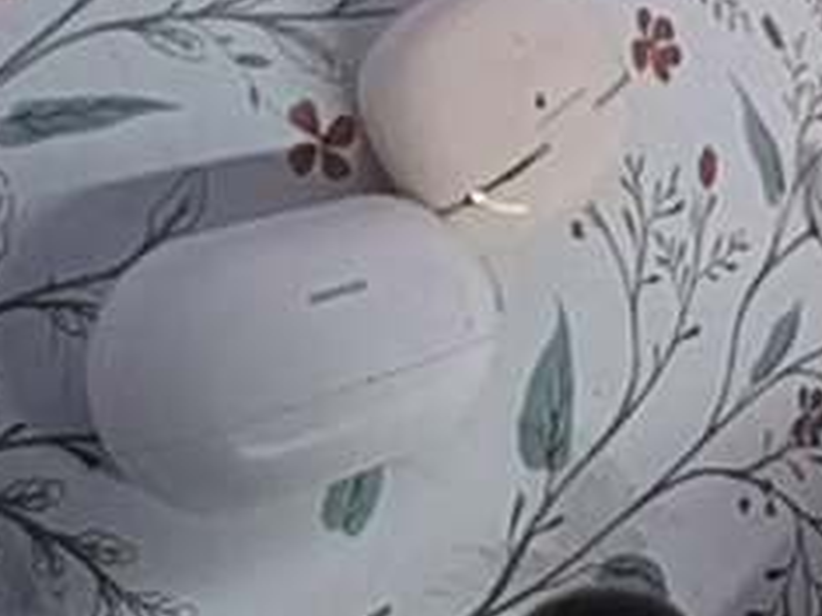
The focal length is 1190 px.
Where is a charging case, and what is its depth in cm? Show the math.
Position in the image: (278, 355)
Endpoints: (261, 222), (325, 480)
Size in pixels = √((325 − 261)² + (480 − 222)²) = 266 px
True size ≈ 3.7 cm
Distance from the camera = focal length × true size ÷ size in pixels = 1190 × 3.7 ÷ 266 = 16.6 cm
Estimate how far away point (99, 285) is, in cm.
17.0
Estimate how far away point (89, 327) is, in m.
0.169
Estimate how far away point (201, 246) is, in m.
0.161
